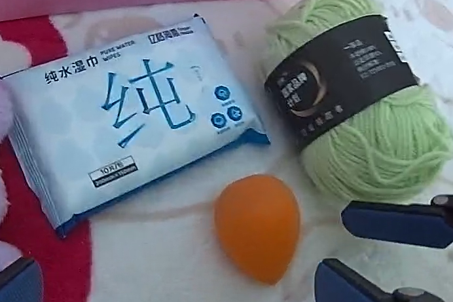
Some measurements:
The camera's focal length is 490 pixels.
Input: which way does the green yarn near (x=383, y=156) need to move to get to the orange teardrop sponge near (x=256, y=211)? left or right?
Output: Left
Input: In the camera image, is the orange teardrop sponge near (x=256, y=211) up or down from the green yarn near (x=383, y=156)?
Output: Down
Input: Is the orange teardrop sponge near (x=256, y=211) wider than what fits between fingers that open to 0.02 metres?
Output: Yes
